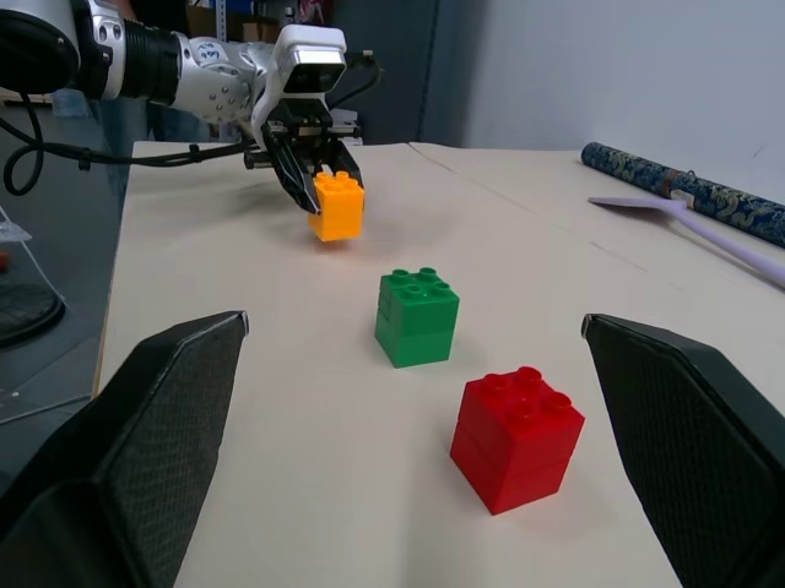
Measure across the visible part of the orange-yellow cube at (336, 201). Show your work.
Real size ≈ 5.0 cm
Edges: (333, 240), (339, 172)
Size in pixels = √((339 − 333)² + (240 − 172)²) = 68 px
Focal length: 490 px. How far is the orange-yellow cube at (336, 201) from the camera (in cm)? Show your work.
Distance = focal length × real size ÷ size in pixels = 490 × 5.0 ÷ 68 = 36.0 cm
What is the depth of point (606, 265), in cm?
40.3
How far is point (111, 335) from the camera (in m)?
0.245
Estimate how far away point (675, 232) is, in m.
0.508
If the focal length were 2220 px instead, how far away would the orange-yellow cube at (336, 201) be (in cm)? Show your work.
Distance = focal length × real size ÷ size in pixels = 2220 × 5.0 ÷ 68 = 163.2 cm
